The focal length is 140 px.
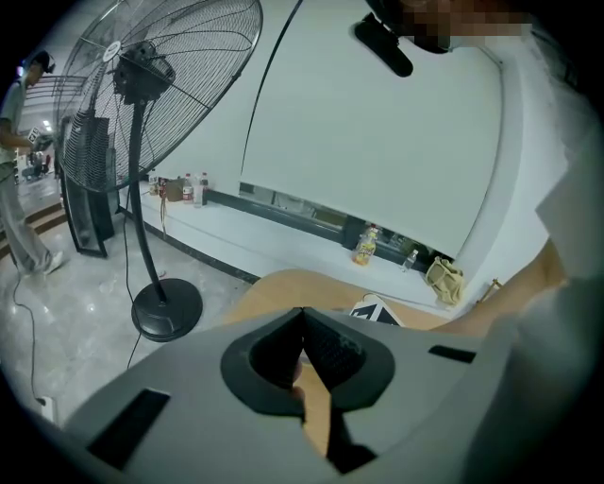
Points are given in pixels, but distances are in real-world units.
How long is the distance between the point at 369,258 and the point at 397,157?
0.60 m

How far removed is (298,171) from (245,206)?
50.0 cm

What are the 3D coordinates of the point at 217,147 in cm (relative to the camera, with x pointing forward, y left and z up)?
(79.6, 57.4, 63.1)

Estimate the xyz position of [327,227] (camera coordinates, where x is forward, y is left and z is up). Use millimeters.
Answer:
(1067, -195, 95)

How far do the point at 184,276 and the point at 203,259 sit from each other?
19.1 centimetres

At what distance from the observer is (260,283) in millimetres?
404

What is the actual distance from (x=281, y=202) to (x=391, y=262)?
973mm

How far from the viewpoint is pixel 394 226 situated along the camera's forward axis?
0.79 meters

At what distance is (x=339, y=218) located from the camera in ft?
3.64

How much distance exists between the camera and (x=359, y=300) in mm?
440

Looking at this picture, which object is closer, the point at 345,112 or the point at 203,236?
the point at 345,112

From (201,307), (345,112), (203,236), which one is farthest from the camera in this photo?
(203,236)

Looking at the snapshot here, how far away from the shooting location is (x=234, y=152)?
797mm

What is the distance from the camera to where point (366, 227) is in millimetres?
892

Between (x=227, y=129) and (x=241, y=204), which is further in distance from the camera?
(x=241, y=204)

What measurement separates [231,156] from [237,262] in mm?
703

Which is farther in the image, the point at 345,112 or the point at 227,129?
the point at 227,129

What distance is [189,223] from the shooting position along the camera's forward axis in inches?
33.19

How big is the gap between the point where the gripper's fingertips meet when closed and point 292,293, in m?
0.31

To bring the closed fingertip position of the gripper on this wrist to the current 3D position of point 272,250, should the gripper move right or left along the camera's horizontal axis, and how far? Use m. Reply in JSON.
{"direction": "left", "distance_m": 0.173}

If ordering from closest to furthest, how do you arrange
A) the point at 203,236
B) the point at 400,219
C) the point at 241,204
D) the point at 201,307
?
the point at 201,307 < the point at 400,219 < the point at 203,236 < the point at 241,204

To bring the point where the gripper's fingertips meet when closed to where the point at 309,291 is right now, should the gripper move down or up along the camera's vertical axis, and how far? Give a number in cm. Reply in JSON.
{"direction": "down", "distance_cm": 10.8}

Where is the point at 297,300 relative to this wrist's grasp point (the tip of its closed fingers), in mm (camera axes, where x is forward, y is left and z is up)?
(275, 18, -117)

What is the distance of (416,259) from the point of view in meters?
0.98

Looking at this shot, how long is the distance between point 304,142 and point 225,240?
0.75 m

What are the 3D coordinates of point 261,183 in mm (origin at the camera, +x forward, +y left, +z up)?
(834, 244, 347)

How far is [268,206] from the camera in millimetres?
1111
